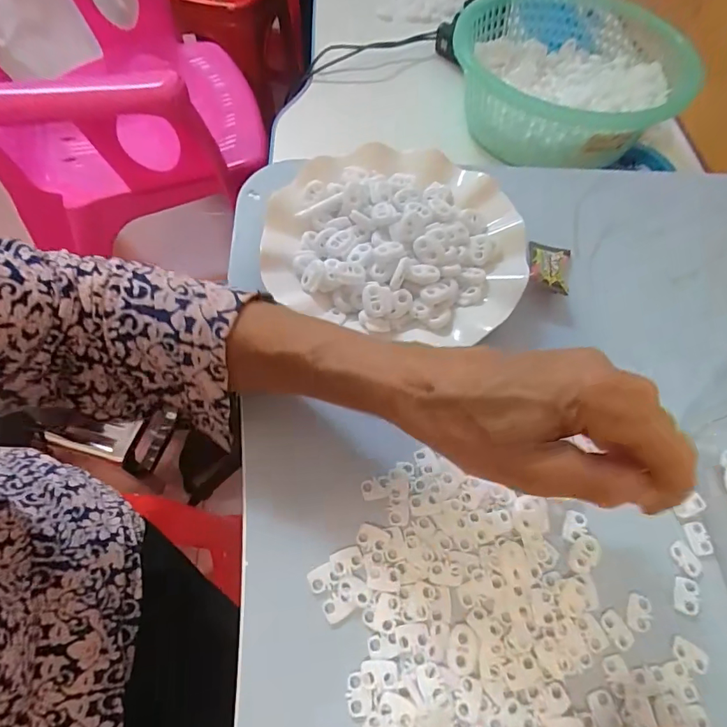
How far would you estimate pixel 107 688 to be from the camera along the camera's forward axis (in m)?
0.30

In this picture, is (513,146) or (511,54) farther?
(511,54)

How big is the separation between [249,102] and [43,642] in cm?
105.1

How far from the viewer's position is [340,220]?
0.34 meters

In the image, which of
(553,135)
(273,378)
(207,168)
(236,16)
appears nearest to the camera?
(273,378)

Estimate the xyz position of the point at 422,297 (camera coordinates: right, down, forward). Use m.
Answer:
(0.040, -0.044, 0.312)

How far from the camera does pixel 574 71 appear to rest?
1.760 feet

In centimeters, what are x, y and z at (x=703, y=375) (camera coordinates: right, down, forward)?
(23.5, 0.9, 32.3)

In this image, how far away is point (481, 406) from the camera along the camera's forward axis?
0.611ft

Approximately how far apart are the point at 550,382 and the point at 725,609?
7.57 inches

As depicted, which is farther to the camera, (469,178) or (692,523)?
(469,178)

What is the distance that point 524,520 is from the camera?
0.879ft

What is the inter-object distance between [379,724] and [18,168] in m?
1.00

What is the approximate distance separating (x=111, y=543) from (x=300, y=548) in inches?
7.29

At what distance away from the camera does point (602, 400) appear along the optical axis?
17.5cm

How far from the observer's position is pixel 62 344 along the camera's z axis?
0.25 meters

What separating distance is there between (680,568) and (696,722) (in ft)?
0.23

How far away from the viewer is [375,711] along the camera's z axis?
22.5cm

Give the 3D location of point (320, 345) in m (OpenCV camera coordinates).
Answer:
(-0.021, -0.009, 0.226)

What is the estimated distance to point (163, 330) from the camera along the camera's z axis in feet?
0.83

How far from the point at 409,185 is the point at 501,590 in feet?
0.93

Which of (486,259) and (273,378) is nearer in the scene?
(273,378)

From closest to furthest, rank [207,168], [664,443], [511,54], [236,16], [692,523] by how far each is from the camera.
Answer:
[664,443]
[692,523]
[511,54]
[207,168]
[236,16]
